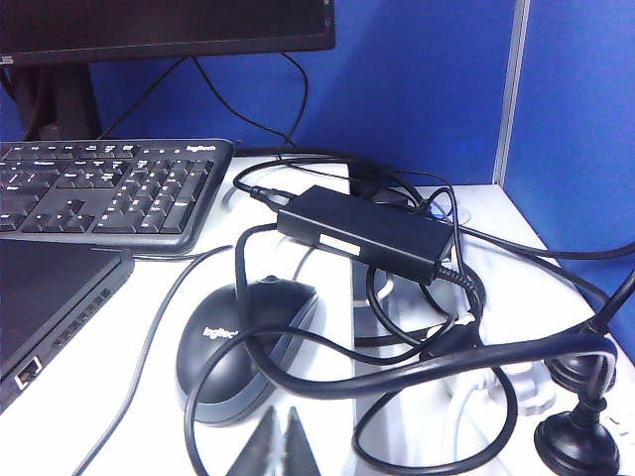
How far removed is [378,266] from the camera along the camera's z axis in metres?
0.329

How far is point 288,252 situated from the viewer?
35.2 cm

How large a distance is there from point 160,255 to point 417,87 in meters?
0.361

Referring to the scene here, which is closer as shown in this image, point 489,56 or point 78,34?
point 78,34

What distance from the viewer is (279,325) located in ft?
0.716

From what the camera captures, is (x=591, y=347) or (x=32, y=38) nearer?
(x=591, y=347)

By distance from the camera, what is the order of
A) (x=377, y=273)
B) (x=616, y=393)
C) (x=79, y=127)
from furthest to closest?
(x=79, y=127) → (x=377, y=273) → (x=616, y=393)

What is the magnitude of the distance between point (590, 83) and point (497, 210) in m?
0.194

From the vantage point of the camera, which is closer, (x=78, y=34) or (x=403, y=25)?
(x=78, y=34)

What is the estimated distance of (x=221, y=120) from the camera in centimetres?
57.3

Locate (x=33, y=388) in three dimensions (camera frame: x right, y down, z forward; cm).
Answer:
(-15.5, 8.1, 24.1)

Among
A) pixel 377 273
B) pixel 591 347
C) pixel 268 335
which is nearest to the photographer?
pixel 591 347

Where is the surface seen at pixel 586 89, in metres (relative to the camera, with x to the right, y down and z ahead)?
(0.214, -0.120, 0.369)

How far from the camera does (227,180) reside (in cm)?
48.9

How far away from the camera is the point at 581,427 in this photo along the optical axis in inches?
8.44

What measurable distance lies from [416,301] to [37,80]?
42.8 cm

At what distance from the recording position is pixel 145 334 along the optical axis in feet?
0.904

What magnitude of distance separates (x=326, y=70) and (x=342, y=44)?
1.36 inches

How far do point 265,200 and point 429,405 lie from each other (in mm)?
207

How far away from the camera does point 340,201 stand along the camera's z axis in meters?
0.377

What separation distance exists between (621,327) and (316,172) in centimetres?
32.0

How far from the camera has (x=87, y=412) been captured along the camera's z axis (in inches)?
8.91

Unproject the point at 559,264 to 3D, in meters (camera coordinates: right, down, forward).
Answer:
(0.217, 0.025, 0.417)
